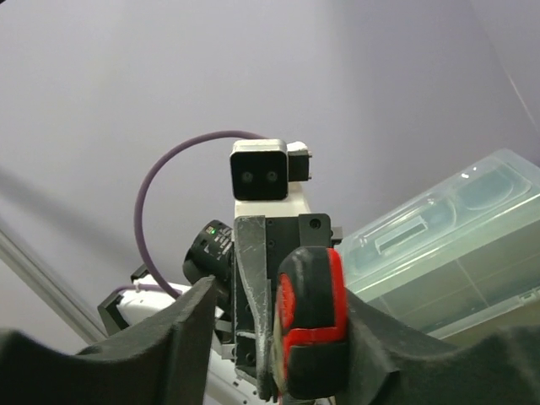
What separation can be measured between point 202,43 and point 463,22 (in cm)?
55.9

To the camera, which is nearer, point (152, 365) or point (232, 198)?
point (152, 365)

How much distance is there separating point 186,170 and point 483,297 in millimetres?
558

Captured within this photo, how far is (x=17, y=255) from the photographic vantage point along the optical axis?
70.5 centimetres

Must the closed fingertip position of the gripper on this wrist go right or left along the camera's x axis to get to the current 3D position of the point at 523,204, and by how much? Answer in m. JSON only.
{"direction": "right", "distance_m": 0.299}

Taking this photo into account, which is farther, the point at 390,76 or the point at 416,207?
the point at 390,76

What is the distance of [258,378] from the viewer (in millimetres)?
172

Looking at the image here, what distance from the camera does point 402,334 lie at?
3.06 inches

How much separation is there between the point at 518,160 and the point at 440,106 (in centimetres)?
32.8

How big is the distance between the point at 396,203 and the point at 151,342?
0.81 meters

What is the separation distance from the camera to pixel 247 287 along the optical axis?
21.5 cm

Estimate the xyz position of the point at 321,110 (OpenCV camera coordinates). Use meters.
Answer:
(0.106, -0.190, 0.764)

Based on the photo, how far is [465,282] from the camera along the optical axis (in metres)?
0.47

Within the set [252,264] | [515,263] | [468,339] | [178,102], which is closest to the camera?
[252,264]

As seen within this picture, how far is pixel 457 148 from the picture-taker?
0.82 meters

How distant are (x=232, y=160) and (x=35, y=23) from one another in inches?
25.30

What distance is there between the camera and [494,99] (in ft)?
2.69

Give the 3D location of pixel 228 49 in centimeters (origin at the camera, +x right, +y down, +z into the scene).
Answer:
(-8.2, -30.0, 72.1)

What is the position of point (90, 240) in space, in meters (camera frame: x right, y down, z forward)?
(-0.361, 0.077, 0.736)

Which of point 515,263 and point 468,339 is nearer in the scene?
point 515,263

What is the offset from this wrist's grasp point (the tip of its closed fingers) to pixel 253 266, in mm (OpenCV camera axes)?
(-10, 11, 79)

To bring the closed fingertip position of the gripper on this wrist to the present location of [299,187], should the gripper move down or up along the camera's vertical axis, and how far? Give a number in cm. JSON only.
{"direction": "up", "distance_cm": 4.0}

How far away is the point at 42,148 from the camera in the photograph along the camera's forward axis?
701mm

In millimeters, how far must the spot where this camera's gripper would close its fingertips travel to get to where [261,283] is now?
71

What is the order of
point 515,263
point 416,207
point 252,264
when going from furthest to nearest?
point 416,207
point 515,263
point 252,264

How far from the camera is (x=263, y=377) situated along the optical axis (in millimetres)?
168

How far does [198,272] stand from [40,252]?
1.811ft
